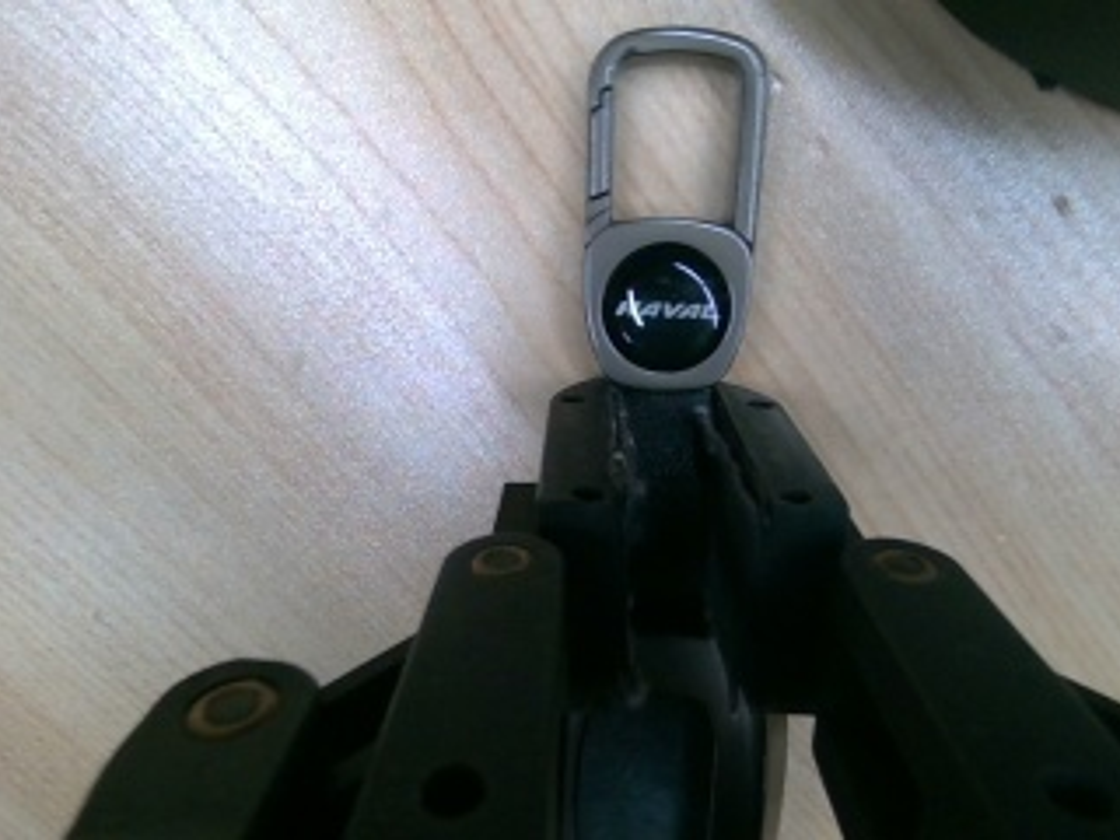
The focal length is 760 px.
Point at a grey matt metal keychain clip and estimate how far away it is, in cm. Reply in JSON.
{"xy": [670, 264], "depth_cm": 8.2}
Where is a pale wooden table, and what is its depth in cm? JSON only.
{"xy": [173, 351], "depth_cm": 10.5}
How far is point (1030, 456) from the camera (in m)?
0.108
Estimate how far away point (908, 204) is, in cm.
9.9
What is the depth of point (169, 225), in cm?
10.0
